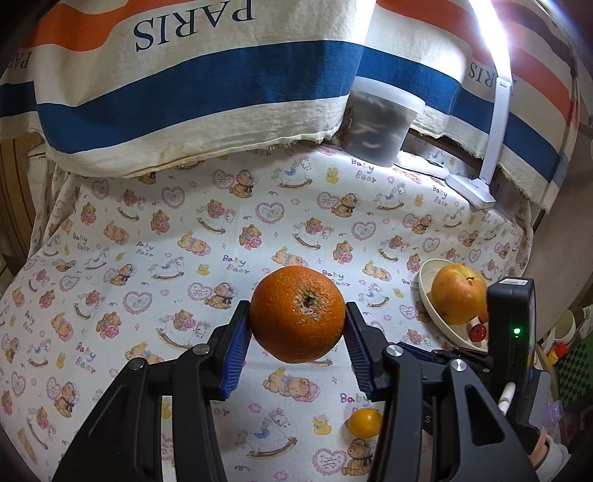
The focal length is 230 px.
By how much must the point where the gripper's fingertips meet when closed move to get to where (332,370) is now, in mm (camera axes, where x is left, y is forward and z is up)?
(-36, 62, -82)

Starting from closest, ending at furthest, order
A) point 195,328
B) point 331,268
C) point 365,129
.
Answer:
point 195,328 < point 365,129 < point 331,268

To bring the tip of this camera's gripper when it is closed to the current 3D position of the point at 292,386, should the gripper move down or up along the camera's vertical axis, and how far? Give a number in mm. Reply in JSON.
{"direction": "down", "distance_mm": 87}

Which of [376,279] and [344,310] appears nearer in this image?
[344,310]

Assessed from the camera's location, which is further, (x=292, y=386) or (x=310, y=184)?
(x=310, y=184)

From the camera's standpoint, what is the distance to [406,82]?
243 millimetres

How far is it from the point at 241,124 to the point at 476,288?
32.4 centimetres

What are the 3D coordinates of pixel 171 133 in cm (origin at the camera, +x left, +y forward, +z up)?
(12.1, 17.9, 11.2)

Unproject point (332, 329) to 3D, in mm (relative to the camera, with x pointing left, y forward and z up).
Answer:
(-17, 98, -37)

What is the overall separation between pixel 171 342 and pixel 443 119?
0.461 m

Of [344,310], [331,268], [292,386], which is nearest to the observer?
[344,310]

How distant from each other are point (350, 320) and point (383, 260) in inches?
10.24

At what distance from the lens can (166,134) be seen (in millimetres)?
178

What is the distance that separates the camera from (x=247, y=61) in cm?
15.5

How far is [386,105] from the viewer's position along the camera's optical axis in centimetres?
21.5

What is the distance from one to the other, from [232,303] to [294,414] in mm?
131

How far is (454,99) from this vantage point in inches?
9.11

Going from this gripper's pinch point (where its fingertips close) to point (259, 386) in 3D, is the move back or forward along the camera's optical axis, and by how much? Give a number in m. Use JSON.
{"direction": "forward", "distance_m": 0.037}

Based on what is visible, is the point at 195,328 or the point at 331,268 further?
the point at 331,268

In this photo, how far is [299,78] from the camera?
170 mm

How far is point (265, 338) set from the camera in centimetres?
9.9

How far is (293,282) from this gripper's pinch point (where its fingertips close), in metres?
0.031

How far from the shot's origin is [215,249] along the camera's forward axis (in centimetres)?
29.0

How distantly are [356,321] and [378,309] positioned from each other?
0.630 feet

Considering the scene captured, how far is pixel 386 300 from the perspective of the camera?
28.3cm

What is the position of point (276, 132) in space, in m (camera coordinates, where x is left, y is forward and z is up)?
(0.018, 0.200, 0.112)

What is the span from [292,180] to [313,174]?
0.026 m
